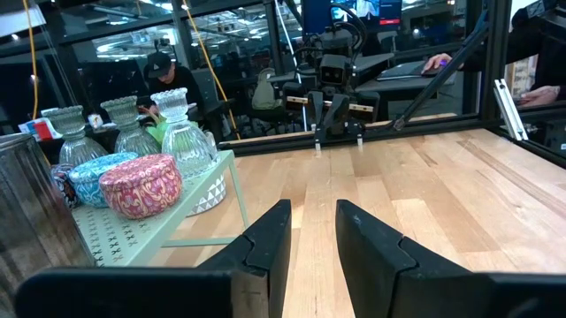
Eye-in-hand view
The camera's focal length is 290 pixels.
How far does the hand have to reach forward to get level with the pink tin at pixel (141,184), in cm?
11 cm

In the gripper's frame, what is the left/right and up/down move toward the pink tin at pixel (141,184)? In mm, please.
125 mm left, 39 mm down

